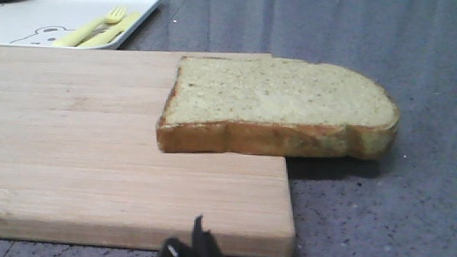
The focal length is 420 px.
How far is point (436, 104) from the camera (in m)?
0.333
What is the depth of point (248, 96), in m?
0.271
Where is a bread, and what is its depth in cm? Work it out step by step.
Pixel: (279, 104)
Edges: (167, 101), (398, 110)
Size in the image = √((398 - 167)² + (110 - 101)²) = 231 px
True size ≈ 14.2 cm
Depth = focal length · true size / size in the image = 420 · 14.2 / 231 = 25.8 cm
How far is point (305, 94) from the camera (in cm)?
27.5
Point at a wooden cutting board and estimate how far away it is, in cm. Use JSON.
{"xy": [57, 146], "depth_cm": 25.2}
